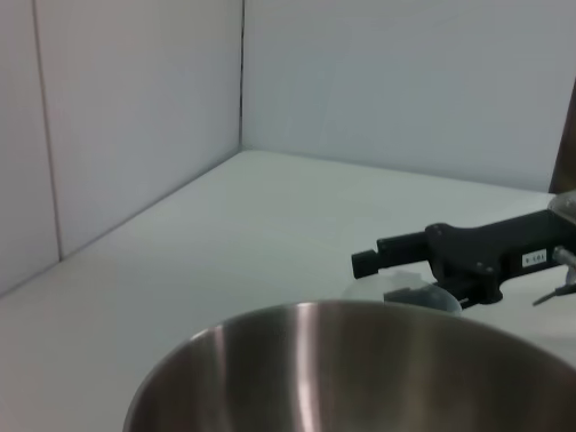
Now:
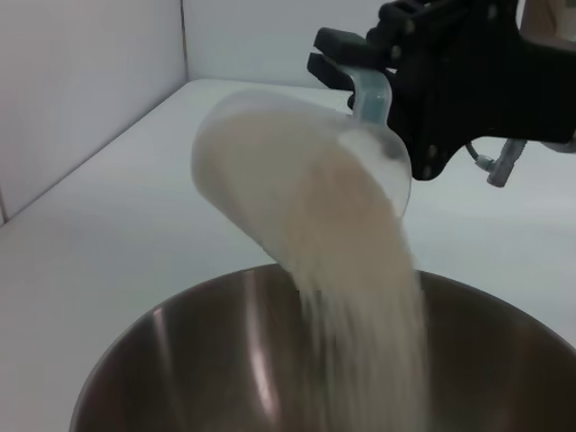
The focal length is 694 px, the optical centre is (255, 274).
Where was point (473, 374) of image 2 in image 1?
[511, 417]
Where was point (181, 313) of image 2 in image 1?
[238, 332]
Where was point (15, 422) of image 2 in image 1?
[66, 431]
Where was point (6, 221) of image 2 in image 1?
[61, 259]
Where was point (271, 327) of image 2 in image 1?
[319, 358]
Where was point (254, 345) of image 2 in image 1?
[302, 375]
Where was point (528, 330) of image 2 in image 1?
[567, 375]
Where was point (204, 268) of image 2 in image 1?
hidden
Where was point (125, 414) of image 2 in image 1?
[182, 416]
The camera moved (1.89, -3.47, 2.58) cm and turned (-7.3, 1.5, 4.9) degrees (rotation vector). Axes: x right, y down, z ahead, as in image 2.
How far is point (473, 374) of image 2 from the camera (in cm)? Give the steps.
Match in image 1: (511, 417)
Lens distortion: small
Without the rotation = (511, 417) rotated by (7.3, -1.5, -4.9) degrees = (494, 305)
Parallax in y = 305 - 374 = -69 px
Pixels from centre = 305 - 274 = 31 px
Depth = (focal length * move down - pixels from centre * move ahead) / parallax = (694 * (-3.47) - 31 * 2.58) / (-69) = (-2408.18 - 79.98) / (-69) = -2488.16 / (-69) = 36.1 cm
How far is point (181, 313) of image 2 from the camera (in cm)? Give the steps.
Match in image 1: (238, 332)
Lens distortion: small
Without the rotation = (238, 332) rotated by (7.3, -1.5, -4.9) degrees = (221, 246)
Parallax in y = 246 - 313 = -67 px
Pixels from centre = 246 - 274 = -28 px
Depth = (focal length * move down - pixels from centre * move ahead) / parallax = (694 * (-3.47) - (-28) * 2.58) / (-67) = (-2408.18 - (-72.24)) / (-67) = -2335.94 / (-67) = 34.9 cm
